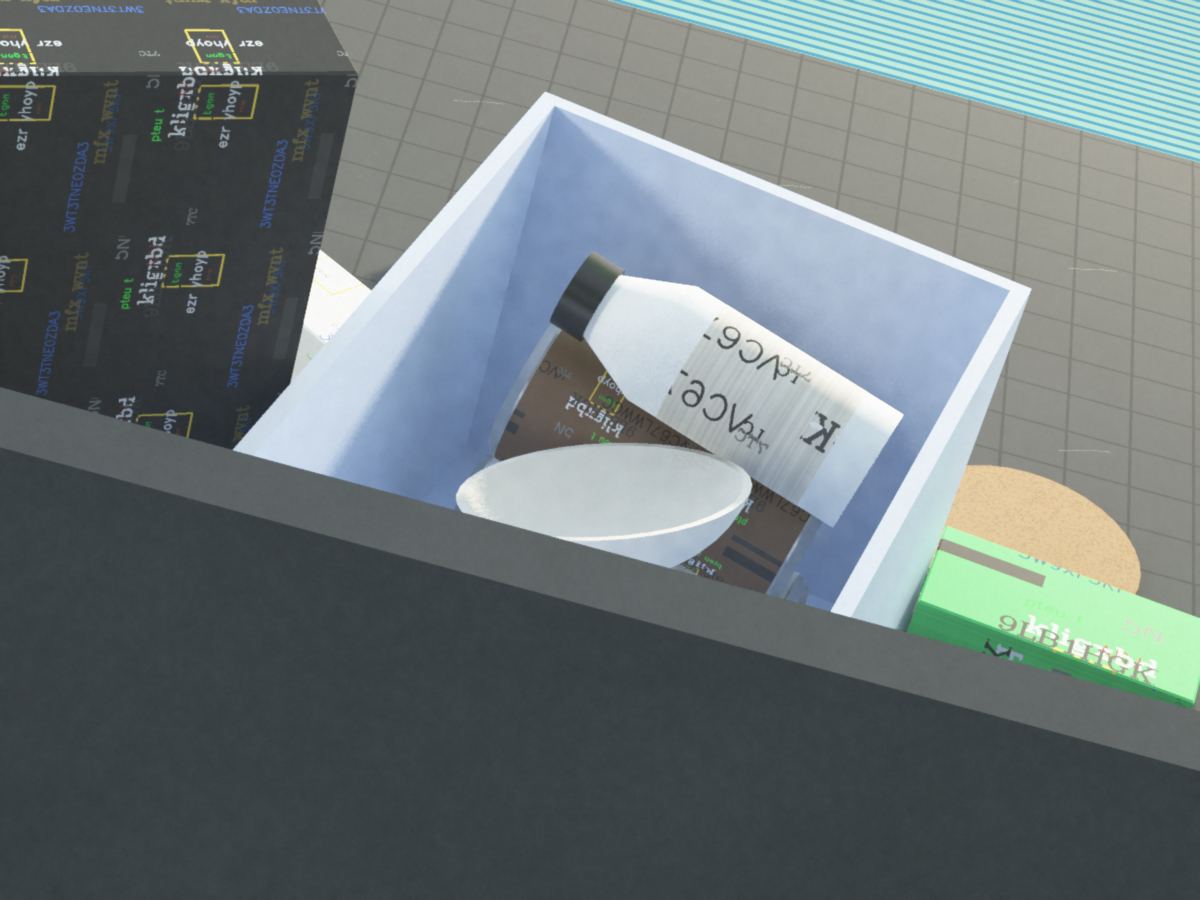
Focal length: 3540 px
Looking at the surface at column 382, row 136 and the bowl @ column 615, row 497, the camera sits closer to the bowl @ column 615, row 497.
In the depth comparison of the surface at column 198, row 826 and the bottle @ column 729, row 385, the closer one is the surface at column 198, row 826.
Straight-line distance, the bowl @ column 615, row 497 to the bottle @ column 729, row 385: 0.06 m.
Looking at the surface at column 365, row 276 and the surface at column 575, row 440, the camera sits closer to the surface at column 575, row 440.
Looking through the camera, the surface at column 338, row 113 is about 1.12 m away.
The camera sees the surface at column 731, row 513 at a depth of 1.21 m.
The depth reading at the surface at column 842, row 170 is 1.69 m.
